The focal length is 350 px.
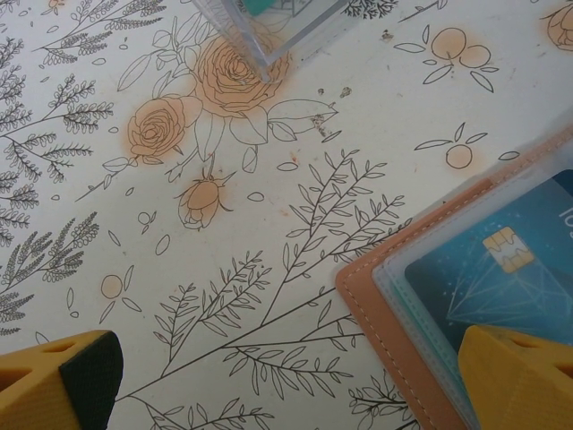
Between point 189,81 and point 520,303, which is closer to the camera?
point 520,303

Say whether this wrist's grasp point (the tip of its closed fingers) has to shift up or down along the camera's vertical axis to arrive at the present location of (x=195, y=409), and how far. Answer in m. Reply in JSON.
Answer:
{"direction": "down", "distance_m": 0.030}

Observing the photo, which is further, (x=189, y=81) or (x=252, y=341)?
(x=189, y=81)

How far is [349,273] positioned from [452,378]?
4.1 centimetres

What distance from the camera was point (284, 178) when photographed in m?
0.127

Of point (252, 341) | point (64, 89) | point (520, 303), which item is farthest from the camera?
point (64, 89)

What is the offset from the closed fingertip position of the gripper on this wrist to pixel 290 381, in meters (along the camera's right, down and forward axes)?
(0.001, 0.018, 0.019)

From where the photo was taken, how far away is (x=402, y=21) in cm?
12.9

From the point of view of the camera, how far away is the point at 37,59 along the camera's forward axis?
6.65 inches

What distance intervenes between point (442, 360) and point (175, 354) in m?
0.087

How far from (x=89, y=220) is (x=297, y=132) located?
9.1cm

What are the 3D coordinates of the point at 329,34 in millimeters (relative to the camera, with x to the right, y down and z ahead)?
(18, -70, 135)

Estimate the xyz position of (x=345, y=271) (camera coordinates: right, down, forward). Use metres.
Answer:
(0.020, 0.019, 0.115)

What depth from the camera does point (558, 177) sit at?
10.1cm

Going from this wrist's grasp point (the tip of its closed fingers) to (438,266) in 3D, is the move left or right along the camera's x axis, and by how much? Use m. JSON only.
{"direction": "right", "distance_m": 0.044}

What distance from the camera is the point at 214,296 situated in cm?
12.4

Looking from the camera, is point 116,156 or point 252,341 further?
point 116,156

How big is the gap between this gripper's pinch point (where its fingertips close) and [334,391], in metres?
0.029

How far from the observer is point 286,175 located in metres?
0.127

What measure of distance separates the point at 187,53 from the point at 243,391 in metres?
0.134

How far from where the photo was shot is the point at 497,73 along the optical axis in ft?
0.386

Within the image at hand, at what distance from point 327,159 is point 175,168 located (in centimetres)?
5.9

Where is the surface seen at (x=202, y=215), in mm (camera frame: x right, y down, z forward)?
(-30, 0, 132)

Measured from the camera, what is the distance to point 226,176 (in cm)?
13.3

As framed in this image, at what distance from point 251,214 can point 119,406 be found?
8.2cm

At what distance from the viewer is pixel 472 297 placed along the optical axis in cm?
9.9

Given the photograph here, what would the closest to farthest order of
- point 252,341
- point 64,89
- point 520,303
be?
1. point 520,303
2. point 252,341
3. point 64,89
